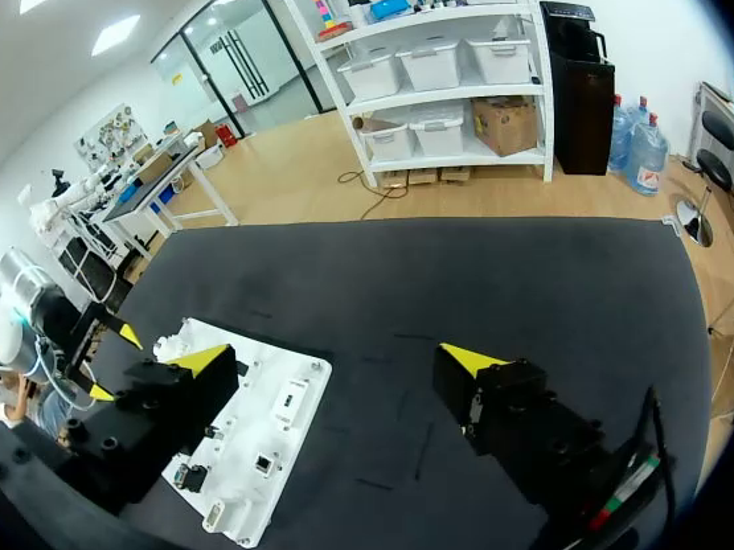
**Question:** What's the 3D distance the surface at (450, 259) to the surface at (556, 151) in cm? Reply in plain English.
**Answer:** My estimate is 156.6 cm.

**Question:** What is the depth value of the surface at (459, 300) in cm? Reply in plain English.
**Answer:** 29.5 cm, roughly.

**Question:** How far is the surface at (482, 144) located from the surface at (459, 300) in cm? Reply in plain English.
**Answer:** Around 143.3 cm, point to point.

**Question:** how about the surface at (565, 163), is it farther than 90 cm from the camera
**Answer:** yes

